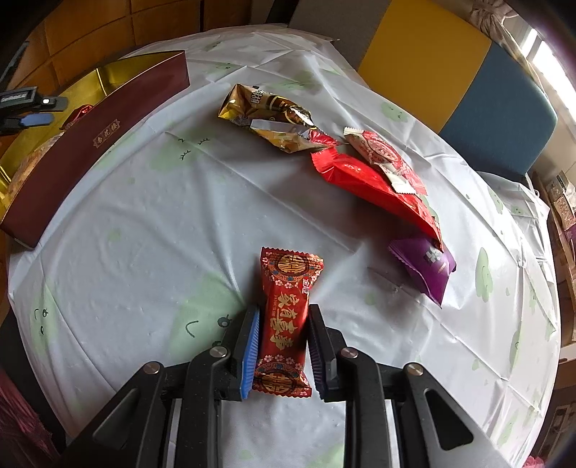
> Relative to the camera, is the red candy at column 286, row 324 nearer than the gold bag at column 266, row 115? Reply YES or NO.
YES
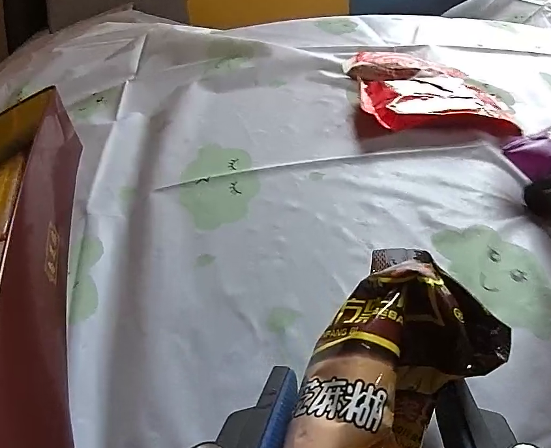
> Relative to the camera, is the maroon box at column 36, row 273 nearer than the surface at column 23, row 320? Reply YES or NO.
NO
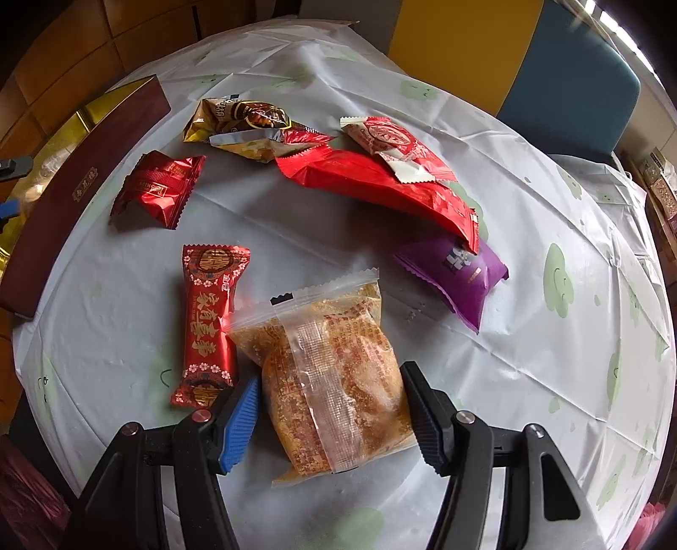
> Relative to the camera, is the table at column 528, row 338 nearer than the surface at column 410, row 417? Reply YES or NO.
NO
